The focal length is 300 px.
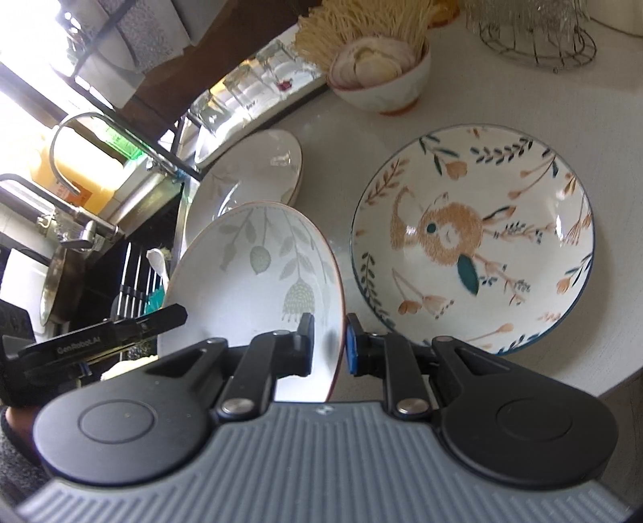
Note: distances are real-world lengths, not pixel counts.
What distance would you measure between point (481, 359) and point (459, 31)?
1.468 ft

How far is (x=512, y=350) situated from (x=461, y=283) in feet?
0.216

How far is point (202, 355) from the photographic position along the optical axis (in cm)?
7.7

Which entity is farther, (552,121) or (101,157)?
(101,157)

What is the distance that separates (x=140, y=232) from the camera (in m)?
0.570

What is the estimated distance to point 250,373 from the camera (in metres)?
0.068

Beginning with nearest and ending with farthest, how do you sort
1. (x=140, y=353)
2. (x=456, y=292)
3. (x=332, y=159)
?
(x=456, y=292) < (x=332, y=159) < (x=140, y=353)

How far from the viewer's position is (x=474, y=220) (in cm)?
20.7

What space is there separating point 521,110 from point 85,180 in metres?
0.875

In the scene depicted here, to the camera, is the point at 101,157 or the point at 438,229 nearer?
the point at 438,229

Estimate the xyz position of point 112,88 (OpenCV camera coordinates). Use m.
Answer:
(-0.295, -0.220, 0.289)

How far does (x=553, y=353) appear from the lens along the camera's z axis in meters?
0.146

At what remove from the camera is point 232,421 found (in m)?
0.051

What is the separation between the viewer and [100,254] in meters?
0.648

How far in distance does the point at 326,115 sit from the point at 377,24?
0.143 m

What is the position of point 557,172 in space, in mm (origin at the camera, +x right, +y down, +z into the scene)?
(172, -55, 165)

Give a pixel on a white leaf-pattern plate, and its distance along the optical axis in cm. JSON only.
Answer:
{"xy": [261, 274], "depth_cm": 19.4}

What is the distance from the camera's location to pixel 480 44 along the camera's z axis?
0.283m
